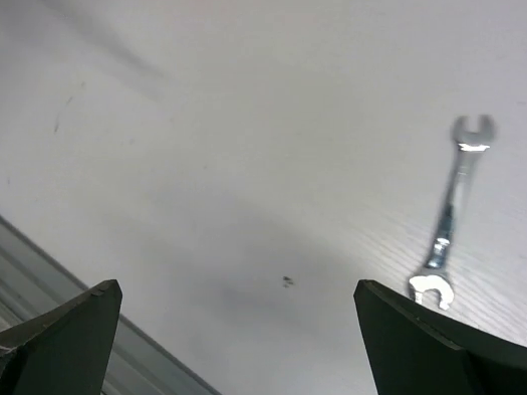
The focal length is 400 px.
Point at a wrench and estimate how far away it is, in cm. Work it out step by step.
Location: (430, 278)
Opposite edges: (430, 291), (470, 132)
Size in the image = √((470 - 430)² + (291 - 132)²) = 164 px
Physical size ≈ 13.1 cm
Depth = focal length · physical size / size in the image = 400 · 13.1 / 164 = 32.0 cm
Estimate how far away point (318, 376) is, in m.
0.33
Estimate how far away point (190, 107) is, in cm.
38.3
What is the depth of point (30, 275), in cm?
43.3
